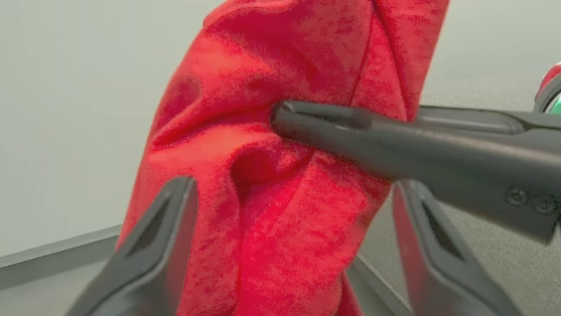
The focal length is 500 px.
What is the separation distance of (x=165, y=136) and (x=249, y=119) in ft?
0.08

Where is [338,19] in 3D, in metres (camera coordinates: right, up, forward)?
(0.016, 0.038, 0.136)

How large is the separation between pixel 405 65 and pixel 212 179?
6.3cm

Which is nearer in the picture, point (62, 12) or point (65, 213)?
point (62, 12)

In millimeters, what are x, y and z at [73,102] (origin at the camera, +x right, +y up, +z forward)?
(-306, 84, 733)

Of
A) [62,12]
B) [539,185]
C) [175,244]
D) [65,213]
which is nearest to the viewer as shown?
[175,244]

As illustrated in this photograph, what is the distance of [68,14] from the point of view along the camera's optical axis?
68.0 centimetres

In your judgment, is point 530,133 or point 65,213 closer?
point 530,133

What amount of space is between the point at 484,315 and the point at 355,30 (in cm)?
8.7

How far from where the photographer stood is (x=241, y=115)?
5.76 inches

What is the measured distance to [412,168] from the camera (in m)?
0.13

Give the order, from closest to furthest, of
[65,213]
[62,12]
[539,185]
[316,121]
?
1. [539,185]
2. [316,121]
3. [62,12]
4. [65,213]

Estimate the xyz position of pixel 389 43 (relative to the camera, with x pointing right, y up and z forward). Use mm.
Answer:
(32, 33, 142)

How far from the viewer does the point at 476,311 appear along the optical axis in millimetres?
76

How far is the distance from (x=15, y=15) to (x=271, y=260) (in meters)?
0.66

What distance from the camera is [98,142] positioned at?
0.78 m

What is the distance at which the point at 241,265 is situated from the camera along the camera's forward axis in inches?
5.15

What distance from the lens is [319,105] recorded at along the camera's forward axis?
5.54 inches

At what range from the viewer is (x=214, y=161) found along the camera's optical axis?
0.434 ft

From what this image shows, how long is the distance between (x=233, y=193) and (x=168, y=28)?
67.6 centimetres

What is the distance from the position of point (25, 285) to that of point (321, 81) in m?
0.86

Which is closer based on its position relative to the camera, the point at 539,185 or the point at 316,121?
the point at 539,185

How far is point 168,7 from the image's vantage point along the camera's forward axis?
743 millimetres
